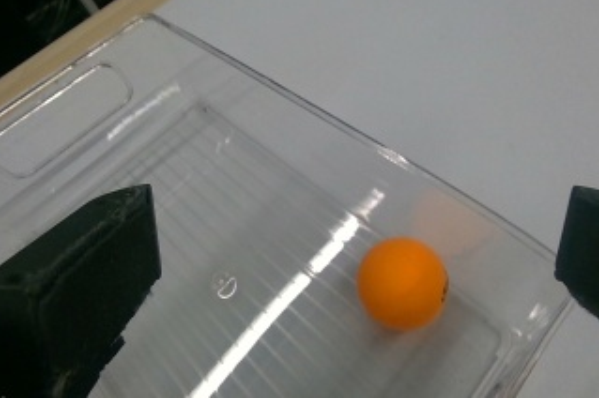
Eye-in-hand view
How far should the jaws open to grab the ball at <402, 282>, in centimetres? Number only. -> 3.8
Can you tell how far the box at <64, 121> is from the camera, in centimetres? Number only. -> 30.8
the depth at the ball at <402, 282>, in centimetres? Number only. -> 16.8
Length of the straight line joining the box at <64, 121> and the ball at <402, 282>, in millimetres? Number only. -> 281
